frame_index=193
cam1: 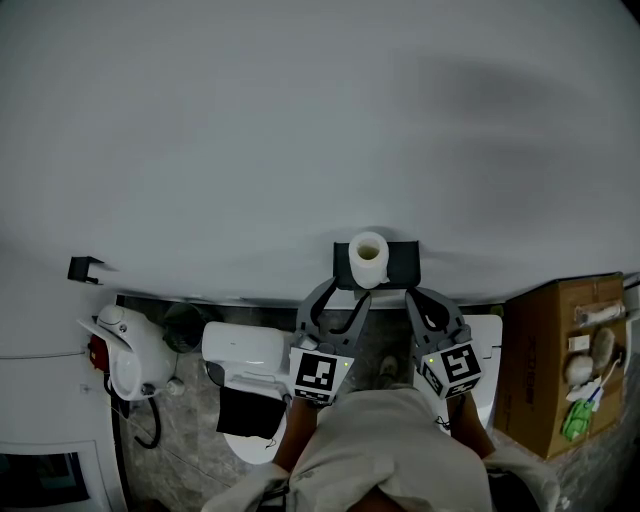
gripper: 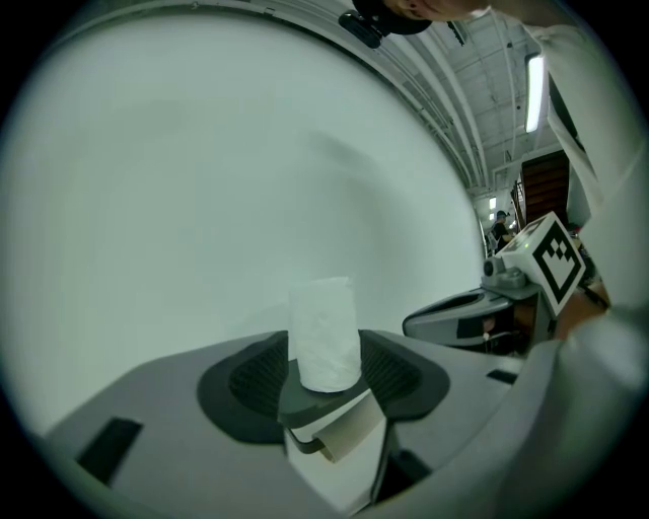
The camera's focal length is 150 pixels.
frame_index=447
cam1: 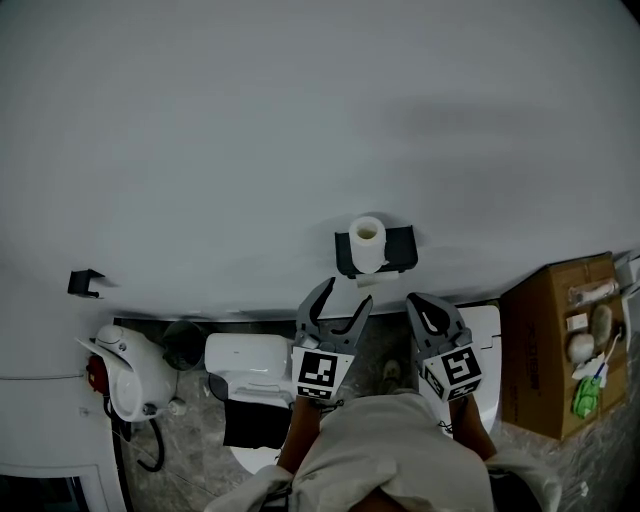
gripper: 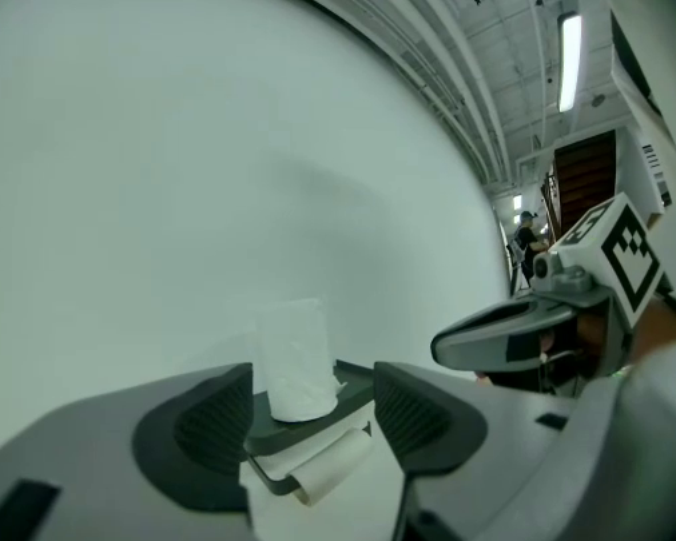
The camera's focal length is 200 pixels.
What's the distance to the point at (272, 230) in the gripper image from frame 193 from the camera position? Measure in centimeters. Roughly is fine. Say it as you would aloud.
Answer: Nineteen centimetres
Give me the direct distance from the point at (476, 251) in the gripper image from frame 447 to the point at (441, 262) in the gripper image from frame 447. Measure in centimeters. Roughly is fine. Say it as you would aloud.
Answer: Seventy-four centimetres
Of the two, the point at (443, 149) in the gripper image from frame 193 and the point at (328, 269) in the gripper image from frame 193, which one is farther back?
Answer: The point at (443, 149) in the gripper image from frame 193
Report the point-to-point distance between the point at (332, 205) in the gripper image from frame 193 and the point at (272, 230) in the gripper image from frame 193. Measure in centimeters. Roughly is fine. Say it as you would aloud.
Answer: Eleven centimetres
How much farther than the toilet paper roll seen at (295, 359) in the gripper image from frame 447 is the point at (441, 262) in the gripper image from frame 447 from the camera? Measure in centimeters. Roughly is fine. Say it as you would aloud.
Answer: Forty-eight centimetres
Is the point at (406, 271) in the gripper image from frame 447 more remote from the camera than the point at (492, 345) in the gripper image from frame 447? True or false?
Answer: True
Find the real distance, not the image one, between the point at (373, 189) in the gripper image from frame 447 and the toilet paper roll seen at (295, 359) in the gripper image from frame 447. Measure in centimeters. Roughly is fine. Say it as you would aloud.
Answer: Thirty-nine centimetres
